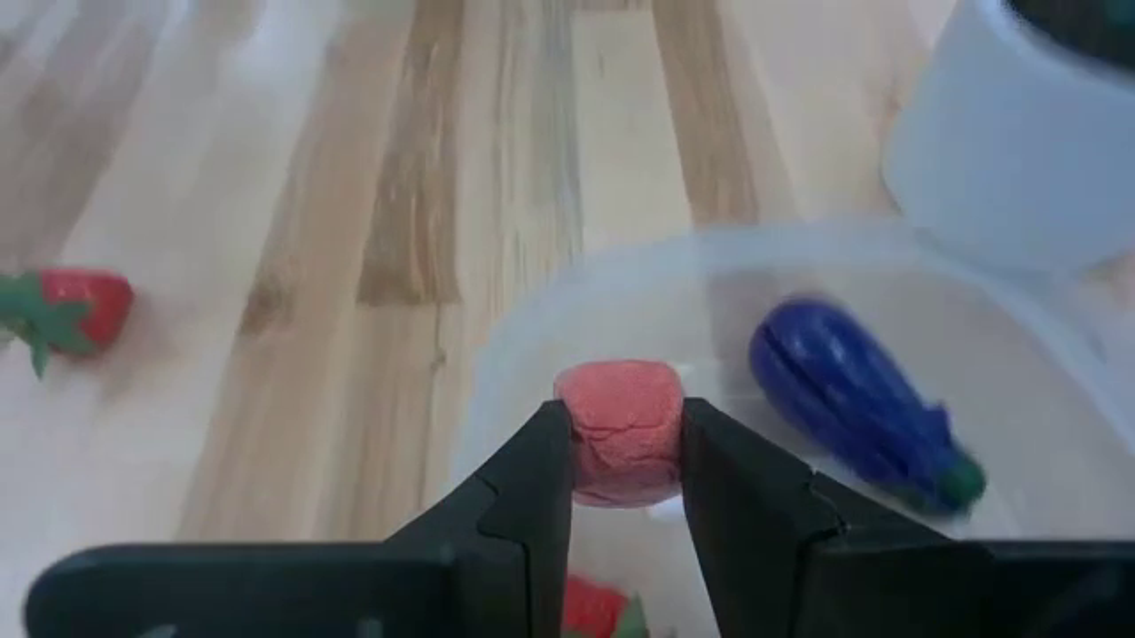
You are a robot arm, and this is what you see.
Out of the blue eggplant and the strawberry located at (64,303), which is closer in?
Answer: The blue eggplant.
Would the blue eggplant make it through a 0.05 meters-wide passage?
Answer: Yes.
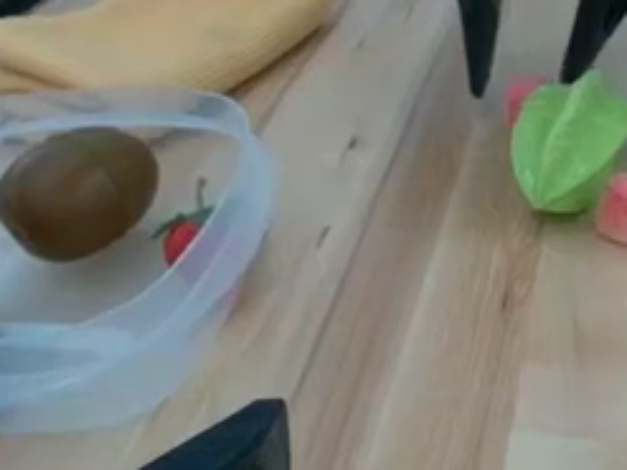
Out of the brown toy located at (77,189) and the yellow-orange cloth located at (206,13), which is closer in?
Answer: The brown toy.
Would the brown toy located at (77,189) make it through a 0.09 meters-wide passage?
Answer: Yes.
